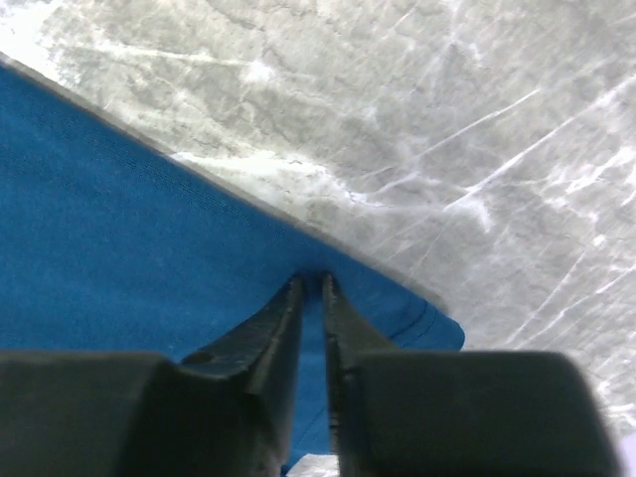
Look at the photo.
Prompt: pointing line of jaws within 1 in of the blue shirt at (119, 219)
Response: No.

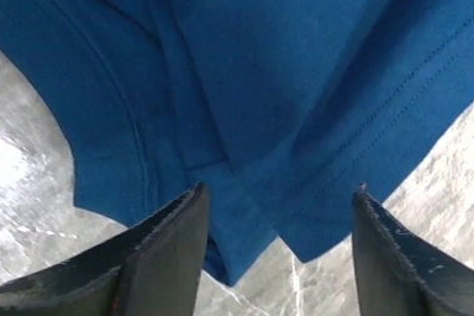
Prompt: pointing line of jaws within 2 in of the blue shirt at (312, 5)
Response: Yes.

